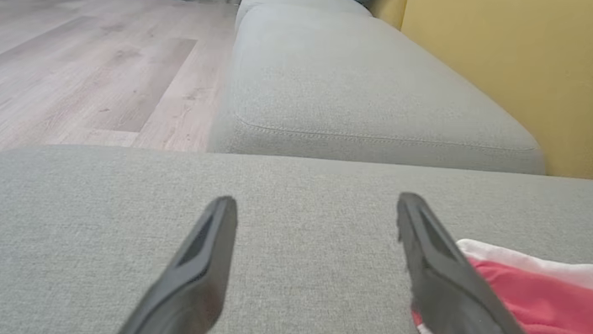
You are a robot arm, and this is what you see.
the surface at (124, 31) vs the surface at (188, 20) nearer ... surface at (124, 31)
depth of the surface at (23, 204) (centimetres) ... 33.2
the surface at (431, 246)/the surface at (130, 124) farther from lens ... surface at (130, 124)
